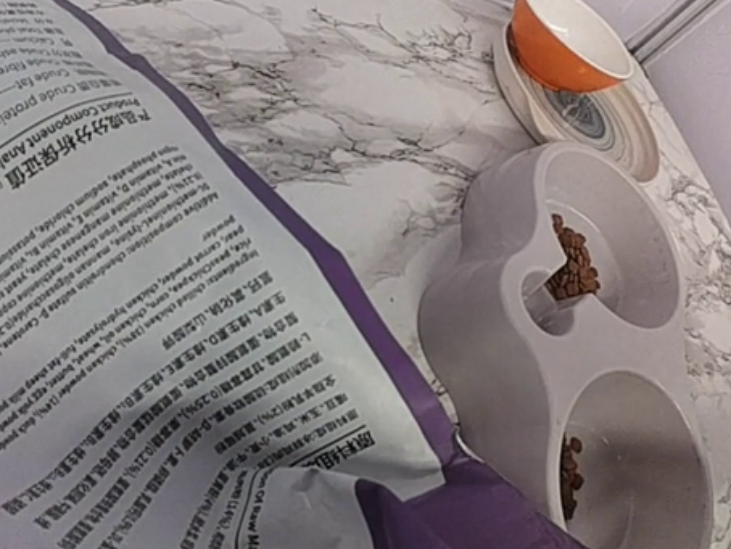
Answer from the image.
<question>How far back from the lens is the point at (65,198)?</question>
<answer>101 millimetres.</answer>
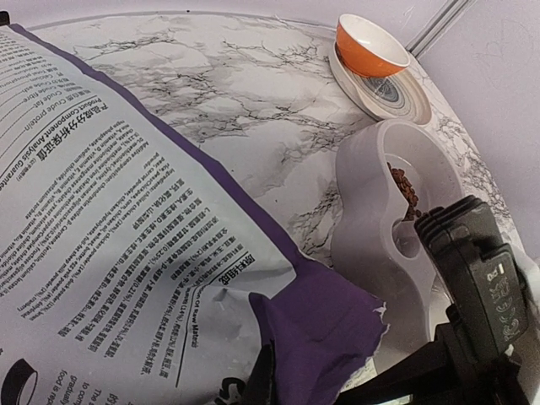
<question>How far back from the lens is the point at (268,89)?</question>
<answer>299 millimetres.</answer>
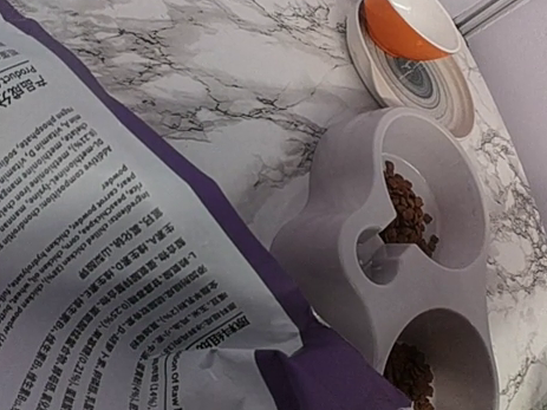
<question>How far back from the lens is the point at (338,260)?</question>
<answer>204 millimetres.</answer>
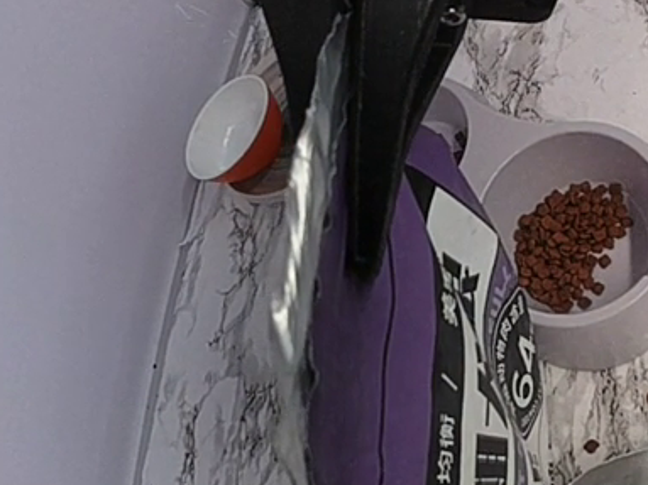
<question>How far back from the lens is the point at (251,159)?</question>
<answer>530 millimetres.</answer>
